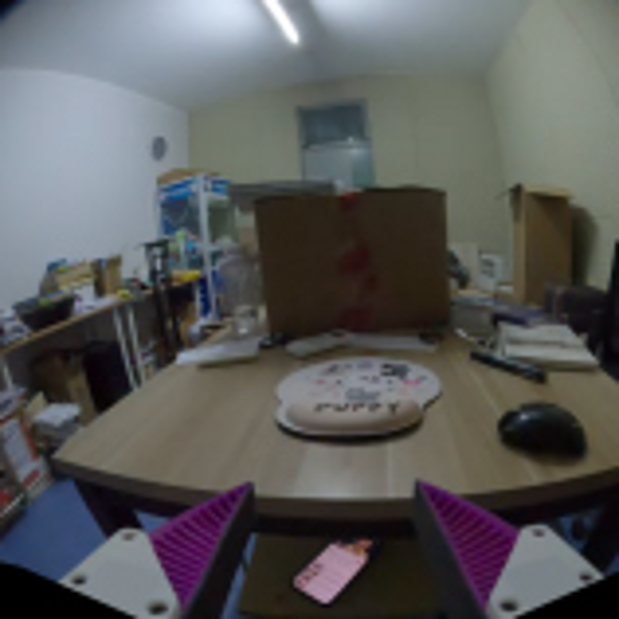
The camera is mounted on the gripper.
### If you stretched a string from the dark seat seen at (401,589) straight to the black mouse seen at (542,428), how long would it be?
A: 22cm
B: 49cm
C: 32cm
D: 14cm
C

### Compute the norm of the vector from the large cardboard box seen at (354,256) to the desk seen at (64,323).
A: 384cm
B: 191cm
B

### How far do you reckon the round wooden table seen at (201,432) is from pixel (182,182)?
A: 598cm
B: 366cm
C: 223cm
B

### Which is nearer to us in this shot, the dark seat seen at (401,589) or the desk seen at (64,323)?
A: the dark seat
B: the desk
A

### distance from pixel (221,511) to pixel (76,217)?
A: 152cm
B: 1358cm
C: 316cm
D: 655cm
C

